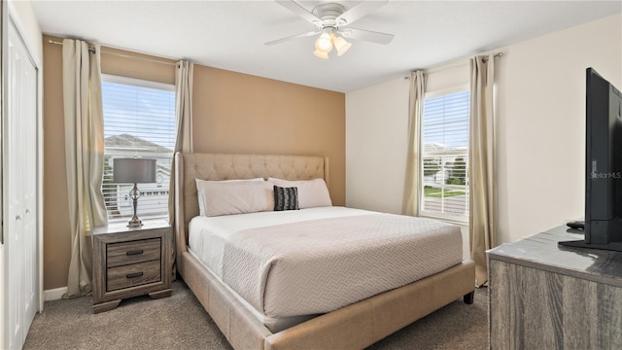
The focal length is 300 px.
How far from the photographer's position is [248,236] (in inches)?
83.8

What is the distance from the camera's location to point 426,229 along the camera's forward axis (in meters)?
2.42

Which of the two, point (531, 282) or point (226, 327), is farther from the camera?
point (226, 327)

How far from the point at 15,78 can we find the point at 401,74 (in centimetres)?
383

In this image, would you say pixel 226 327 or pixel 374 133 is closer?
pixel 226 327

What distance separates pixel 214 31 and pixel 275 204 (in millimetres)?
1924

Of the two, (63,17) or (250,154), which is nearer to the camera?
(63,17)

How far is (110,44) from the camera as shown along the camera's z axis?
10.1ft

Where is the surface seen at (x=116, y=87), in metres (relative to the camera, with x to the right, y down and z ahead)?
(-2.09, -0.93, 3.24)

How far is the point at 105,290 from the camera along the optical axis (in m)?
2.65

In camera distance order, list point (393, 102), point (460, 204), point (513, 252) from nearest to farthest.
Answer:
point (513, 252) < point (460, 204) < point (393, 102)

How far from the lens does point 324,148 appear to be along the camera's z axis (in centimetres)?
485

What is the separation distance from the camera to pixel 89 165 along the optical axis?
9.78 feet

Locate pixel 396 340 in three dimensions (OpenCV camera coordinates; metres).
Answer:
(0.61, 1.19, 2.16)

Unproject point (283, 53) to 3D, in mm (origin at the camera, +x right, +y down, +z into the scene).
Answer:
(-306, -1335, 3326)

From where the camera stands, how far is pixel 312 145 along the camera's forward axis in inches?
185

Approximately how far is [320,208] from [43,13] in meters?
3.19

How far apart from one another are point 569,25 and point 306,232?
2.94 meters

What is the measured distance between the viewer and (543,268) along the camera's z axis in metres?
0.98

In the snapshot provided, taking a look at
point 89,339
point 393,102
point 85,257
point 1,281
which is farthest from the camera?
point 393,102

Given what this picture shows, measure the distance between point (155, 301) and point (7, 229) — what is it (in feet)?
4.93

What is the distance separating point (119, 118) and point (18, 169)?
1.39 m

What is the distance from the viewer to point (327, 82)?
14.5 ft
